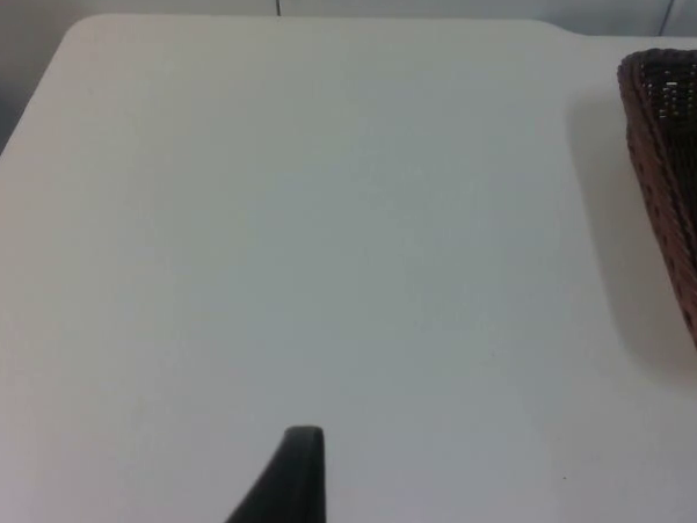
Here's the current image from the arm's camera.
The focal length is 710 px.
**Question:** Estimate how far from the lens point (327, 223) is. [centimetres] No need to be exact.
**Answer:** 55

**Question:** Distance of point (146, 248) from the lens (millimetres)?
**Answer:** 533

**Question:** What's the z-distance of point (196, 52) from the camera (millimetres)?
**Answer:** 707

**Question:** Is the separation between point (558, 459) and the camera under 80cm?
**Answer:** Yes

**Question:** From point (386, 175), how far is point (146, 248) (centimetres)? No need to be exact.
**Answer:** 20

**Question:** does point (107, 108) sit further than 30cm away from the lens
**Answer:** Yes

